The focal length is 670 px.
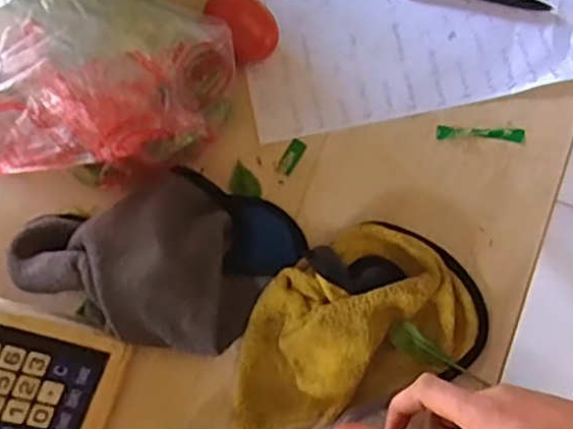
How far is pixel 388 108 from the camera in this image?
0.51 meters

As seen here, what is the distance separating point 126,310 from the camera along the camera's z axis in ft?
1.47

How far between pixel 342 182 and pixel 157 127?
13.8 cm

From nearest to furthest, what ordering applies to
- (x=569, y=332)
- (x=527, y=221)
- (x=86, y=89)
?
(x=86, y=89) < (x=527, y=221) < (x=569, y=332)

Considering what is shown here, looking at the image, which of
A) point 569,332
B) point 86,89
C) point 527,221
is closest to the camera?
point 86,89

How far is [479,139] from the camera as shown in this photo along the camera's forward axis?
50.1 centimetres

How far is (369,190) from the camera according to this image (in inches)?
19.46

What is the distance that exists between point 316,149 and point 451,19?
153mm

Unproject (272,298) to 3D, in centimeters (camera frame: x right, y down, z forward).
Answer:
(-0.9, 5.8, 46.3)

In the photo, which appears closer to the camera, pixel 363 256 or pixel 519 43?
pixel 363 256

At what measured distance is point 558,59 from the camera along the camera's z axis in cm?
50.8

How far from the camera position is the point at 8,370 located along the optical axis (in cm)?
43.0

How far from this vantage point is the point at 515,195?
0.49m

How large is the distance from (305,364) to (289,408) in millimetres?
34

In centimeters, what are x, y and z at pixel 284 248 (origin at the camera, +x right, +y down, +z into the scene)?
(-0.1, 2.5, 48.9)

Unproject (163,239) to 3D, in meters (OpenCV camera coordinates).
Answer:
(-0.079, 0.017, 0.453)

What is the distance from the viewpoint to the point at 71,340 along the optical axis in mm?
451

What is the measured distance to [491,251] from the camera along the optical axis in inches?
18.90

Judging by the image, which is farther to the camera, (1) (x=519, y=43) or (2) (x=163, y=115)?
(1) (x=519, y=43)

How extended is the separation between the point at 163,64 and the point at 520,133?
264mm

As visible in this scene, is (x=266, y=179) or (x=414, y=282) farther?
(x=266, y=179)

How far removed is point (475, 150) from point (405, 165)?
0.185ft

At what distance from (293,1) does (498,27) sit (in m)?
0.17
